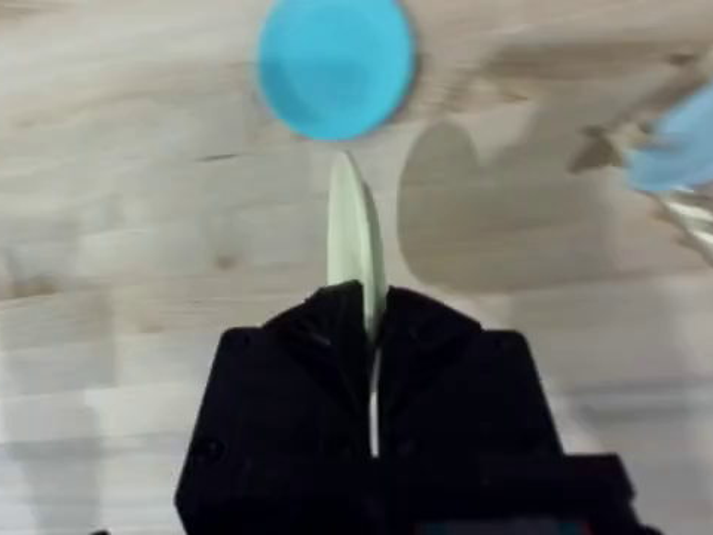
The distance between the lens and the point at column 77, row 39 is 0.43 m.
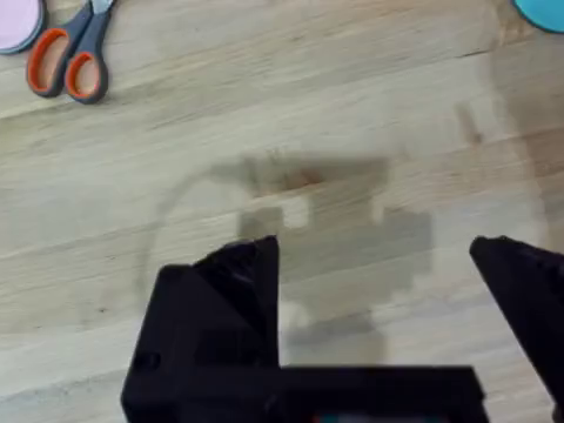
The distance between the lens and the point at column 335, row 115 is 0.43 m.
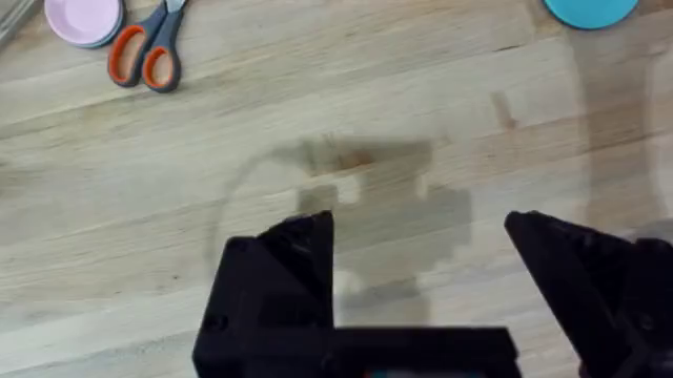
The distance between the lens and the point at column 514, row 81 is 0.43 m.
